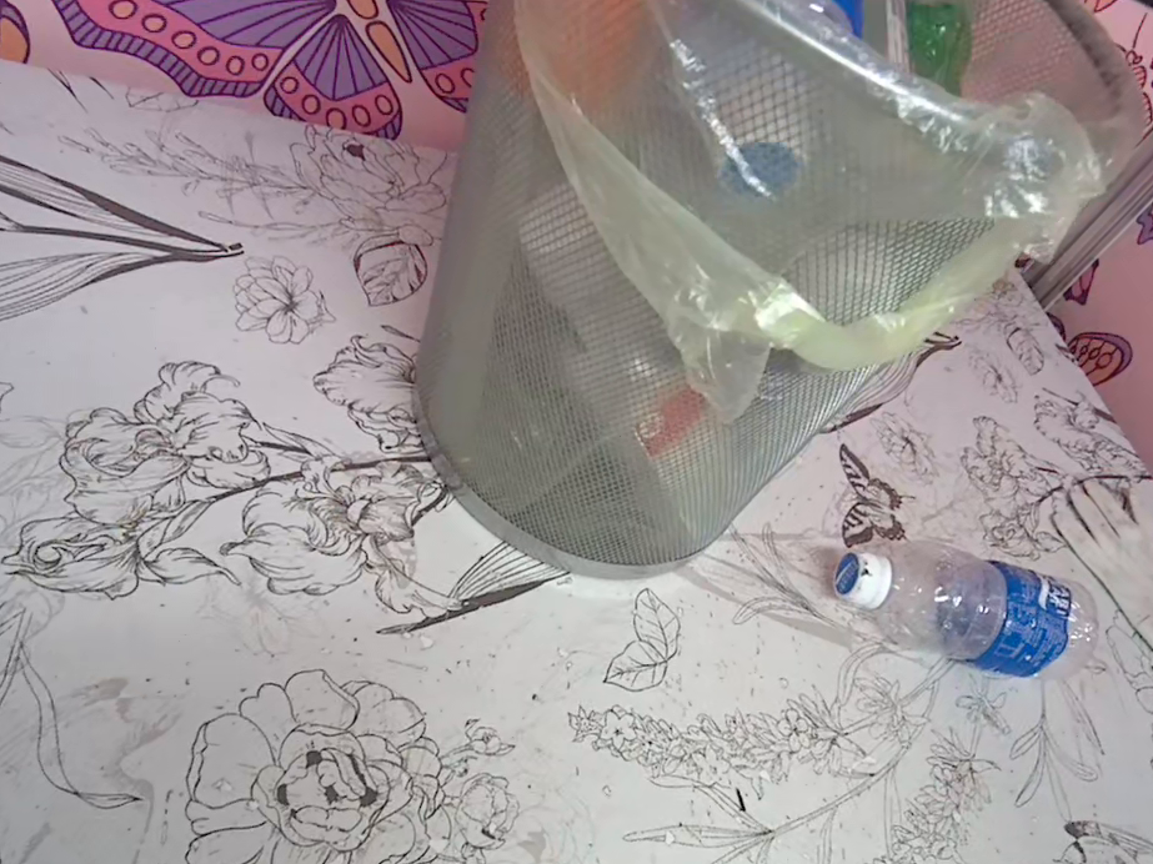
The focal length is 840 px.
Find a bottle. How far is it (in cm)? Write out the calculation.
Pixel: (1013, 621)
Opposite edges: (951, 657), (979, 557)
Span in pixels = sqrt((979 - 951)^2 + (657 - 557)^2) = 104 px
Physical span: about 5.9 cm
Depth = focal length * physical span / span in pixels = 840 * 5.9 / 104 = 47.7 cm
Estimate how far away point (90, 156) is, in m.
0.496
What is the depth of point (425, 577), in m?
0.434
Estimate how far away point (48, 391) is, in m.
0.411
